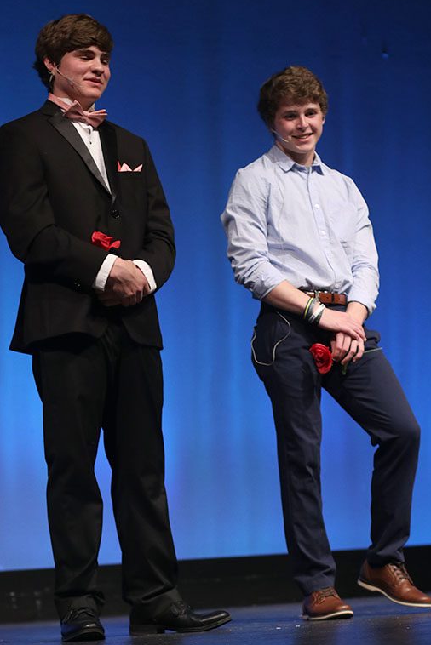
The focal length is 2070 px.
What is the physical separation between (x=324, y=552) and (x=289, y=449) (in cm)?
28

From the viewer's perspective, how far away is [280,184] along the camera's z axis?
219 inches

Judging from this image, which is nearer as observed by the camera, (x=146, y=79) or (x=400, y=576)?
(x=400, y=576)

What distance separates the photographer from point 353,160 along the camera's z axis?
777 cm

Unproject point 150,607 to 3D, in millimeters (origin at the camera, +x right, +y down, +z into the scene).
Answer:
(-149, 651, 4734)

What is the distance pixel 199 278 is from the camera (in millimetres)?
7355

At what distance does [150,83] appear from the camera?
7.36 m

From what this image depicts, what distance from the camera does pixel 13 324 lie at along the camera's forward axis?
6.86 metres

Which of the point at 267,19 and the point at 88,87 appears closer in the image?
the point at 88,87

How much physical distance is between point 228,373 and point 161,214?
2.20 m

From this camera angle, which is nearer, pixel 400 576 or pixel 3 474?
pixel 400 576

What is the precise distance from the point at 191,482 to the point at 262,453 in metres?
0.33

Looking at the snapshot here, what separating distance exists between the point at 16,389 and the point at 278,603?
4.06 feet

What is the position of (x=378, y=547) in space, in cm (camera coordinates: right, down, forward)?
(41, 57, 526)

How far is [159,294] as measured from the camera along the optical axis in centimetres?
726

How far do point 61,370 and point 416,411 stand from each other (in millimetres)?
3160

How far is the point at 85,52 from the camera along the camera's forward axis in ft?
16.6

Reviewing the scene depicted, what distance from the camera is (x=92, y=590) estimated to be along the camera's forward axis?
184 inches

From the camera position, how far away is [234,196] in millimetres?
5597

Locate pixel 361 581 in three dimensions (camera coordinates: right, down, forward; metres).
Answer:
(0.38, 0.67, 5.37)

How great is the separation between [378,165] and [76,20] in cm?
293
